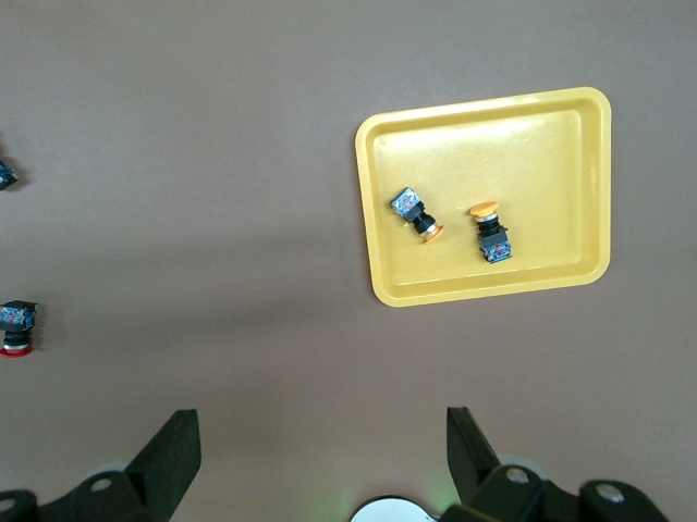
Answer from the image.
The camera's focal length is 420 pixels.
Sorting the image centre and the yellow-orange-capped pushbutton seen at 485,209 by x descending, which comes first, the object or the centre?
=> the object
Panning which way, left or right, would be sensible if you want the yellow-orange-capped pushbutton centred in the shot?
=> right
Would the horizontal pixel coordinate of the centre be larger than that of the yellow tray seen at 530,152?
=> no
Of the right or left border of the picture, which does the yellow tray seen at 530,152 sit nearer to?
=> right
